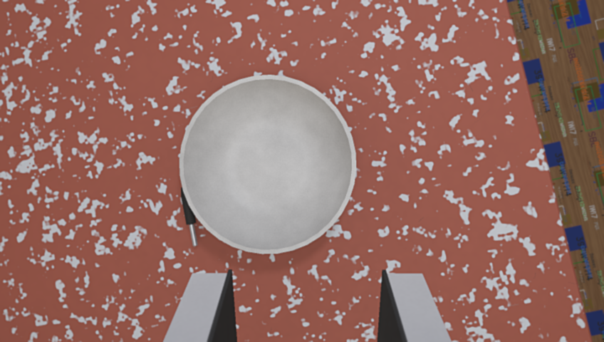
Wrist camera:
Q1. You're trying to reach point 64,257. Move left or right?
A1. left

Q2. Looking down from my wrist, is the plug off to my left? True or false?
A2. true

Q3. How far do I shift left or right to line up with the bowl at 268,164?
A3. 0.030 m to the left

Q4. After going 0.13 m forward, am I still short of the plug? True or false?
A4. true

